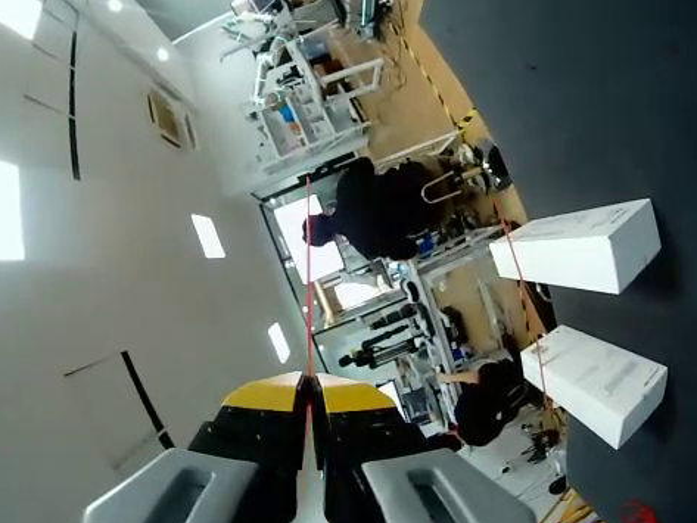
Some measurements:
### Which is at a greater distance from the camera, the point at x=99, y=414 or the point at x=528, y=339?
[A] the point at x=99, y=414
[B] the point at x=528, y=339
B

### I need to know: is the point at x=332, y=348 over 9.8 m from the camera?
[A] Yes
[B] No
B

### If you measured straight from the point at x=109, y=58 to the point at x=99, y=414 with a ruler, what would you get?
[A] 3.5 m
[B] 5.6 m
A

